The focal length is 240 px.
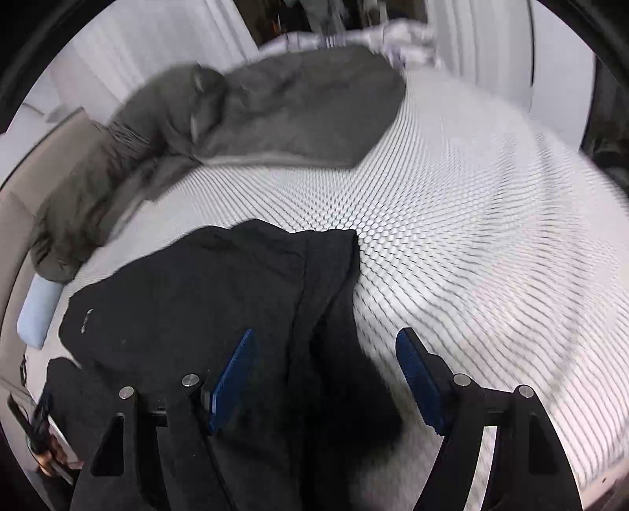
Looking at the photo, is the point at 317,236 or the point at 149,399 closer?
the point at 149,399

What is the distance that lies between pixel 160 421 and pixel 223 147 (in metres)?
0.564

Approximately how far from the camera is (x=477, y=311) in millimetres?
187

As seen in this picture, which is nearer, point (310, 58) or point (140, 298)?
point (140, 298)

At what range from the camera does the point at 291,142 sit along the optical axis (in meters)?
0.392

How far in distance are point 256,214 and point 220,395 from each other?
12.61 inches

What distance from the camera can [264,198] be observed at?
0.372 m

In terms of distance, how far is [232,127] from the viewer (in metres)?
0.491

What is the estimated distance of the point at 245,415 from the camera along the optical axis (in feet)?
0.565

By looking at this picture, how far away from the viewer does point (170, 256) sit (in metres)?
0.342

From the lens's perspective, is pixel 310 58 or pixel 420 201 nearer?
pixel 420 201

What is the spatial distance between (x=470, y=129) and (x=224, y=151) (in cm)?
51.5

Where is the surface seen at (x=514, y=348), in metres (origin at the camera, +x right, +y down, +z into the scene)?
(0.169, 0.071, 0.154)

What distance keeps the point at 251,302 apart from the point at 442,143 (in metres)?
0.372

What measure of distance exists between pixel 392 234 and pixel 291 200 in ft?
0.535

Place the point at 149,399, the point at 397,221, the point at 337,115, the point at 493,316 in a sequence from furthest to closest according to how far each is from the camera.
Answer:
the point at 337,115 → the point at 397,221 → the point at 493,316 → the point at 149,399

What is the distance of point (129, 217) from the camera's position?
0.542 m

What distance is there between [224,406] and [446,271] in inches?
8.74

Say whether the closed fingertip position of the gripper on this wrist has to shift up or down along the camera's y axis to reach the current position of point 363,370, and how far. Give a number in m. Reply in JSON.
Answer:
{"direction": "down", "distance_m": 0.051}

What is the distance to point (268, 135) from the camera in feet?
1.390

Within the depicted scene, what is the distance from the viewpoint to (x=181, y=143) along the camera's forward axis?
0.524 m

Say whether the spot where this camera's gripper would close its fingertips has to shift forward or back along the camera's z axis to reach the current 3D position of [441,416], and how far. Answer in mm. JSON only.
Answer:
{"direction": "back", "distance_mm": 68}

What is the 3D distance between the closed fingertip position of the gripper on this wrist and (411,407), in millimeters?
112

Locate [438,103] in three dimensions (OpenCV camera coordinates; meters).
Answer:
(0.263, -0.367, 0.406)

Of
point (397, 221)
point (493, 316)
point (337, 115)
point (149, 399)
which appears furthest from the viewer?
point (337, 115)

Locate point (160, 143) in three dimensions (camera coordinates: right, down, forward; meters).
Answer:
(-0.486, -0.374, 0.545)

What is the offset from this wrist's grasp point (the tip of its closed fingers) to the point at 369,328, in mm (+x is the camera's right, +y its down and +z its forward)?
(43, 20, 86)
